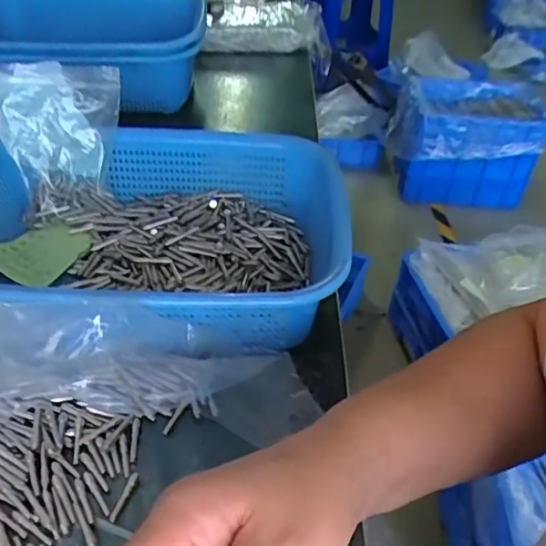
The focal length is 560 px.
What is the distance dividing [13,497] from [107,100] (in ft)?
1.02

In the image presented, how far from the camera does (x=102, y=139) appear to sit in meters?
0.48

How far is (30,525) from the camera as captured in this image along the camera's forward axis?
0.29 metres

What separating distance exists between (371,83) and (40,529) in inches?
99.01

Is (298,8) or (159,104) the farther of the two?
(298,8)

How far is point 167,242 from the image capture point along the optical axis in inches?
17.53

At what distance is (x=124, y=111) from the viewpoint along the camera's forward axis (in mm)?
689

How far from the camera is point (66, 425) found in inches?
13.21

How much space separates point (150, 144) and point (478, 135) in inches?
61.51

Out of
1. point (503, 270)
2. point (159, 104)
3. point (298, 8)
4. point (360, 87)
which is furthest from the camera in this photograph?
point (360, 87)

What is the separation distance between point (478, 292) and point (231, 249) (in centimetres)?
98.7

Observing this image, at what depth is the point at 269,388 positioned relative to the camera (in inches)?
13.95

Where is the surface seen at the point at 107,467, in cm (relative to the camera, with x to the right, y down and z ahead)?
(-9.6, 11.2, 31.8)

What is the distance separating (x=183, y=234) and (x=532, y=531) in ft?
2.17

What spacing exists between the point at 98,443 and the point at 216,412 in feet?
0.24

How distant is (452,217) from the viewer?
6.920ft

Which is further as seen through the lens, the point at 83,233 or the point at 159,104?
the point at 159,104

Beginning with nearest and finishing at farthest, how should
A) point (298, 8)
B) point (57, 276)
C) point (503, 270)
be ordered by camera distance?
point (57, 276)
point (298, 8)
point (503, 270)

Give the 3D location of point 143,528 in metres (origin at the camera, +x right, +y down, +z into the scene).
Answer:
(-0.047, 0.092, 0.197)

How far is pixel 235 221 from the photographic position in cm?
47.3

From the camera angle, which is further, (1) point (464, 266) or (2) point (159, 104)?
(1) point (464, 266)

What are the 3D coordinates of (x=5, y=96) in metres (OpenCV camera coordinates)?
(-0.206, -0.136, 0.434)

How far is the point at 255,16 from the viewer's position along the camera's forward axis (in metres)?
0.95
